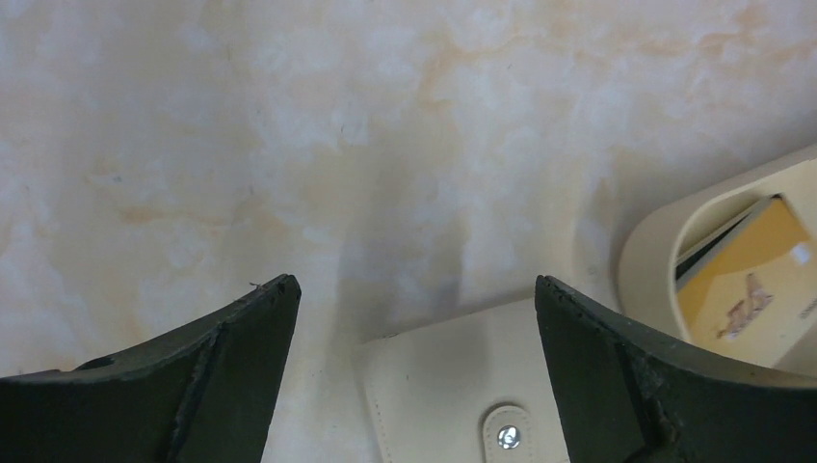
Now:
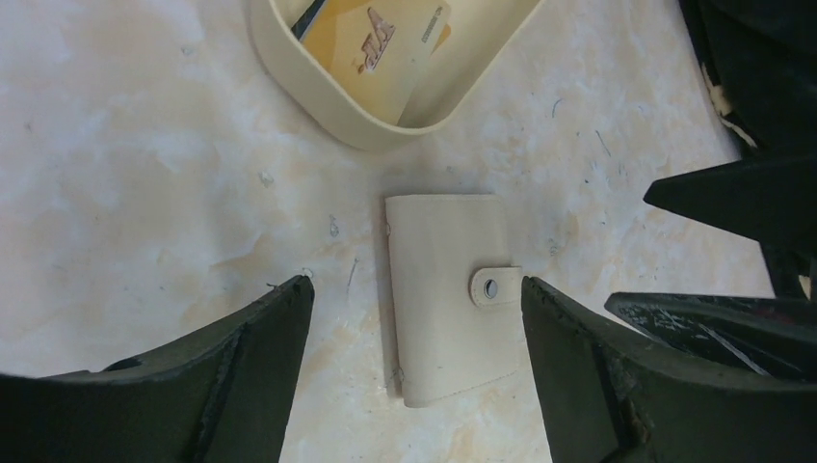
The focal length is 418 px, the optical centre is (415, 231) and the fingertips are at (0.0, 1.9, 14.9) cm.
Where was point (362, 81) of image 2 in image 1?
[720, 347]
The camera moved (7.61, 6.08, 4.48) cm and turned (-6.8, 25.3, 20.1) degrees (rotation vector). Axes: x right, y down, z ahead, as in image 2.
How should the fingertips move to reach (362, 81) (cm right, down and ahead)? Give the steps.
Same point in image 1: (720, 347)
Lens distortion: small
Without the rotation = (720, 347) rotated by (6.8, -25.3, -20.1) degrees = (504, 218)
Parallax in x = 504 - 362 = 142 px
Pixels from centre = 504 - 415 = 89 px
Depth = (focal length × move right - pixels from centre × move ahead) / parallax = (418 × 7.61 - 89 × 4.48) / 142 = (3180.98 - 398.72) / 142 = 2782.26 / 142 = 19.6 cm
Right of the camera = (x - centre x) × depth / focal length = (362 - 415) × 19.6 / 418 = -2.5 cm
Down from the camera = (y - centre y) × depth / focal length = (81 - 231) × 19.6 / 418 = -7.0 cm
Offset = (right, down, depth) - fingertips = (-2.5, -7.0, 19.6) - (0.0, 1.9, 14.9) = (-2.5, -8.9, 4.7) cm
Between the fingers? no
